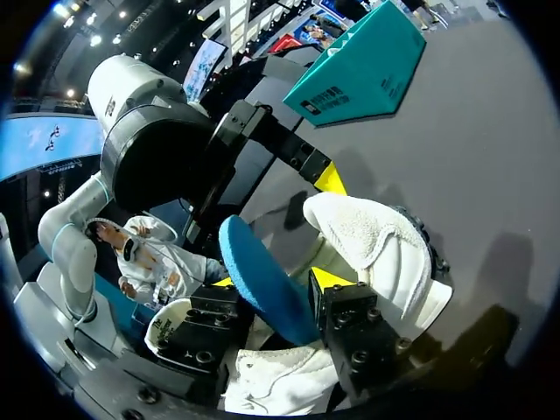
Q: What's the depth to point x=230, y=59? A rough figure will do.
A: The camera is 423 centimeters from point x=230, y=59.
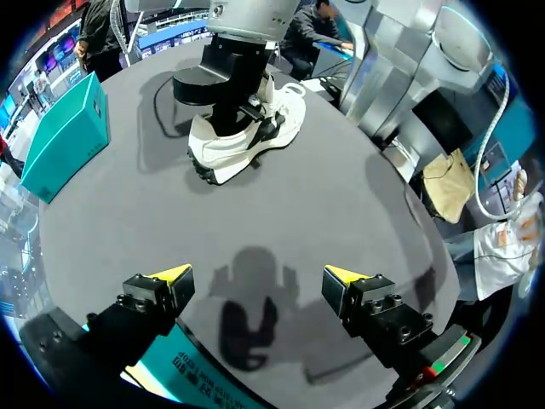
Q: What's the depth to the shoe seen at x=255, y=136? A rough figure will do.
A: The camera is 28 centimeters from the shoe seen at x=255, y=136.
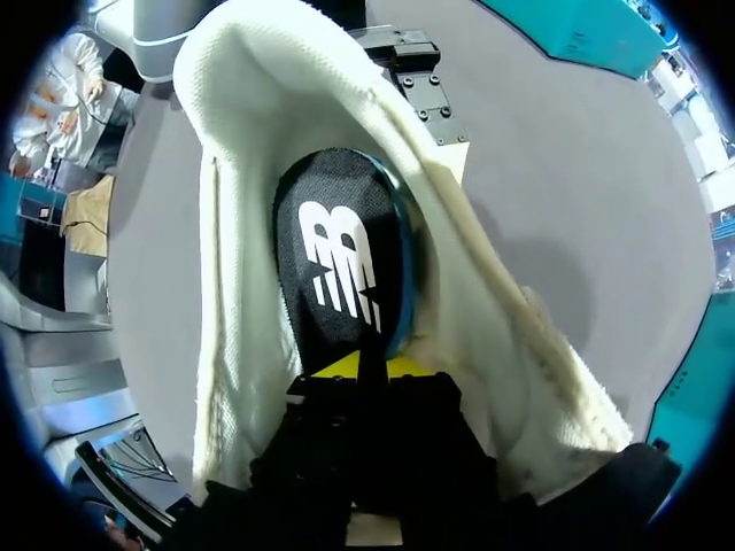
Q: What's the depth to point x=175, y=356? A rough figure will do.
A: The camera is 15 centimeters from point x=175, y=356.
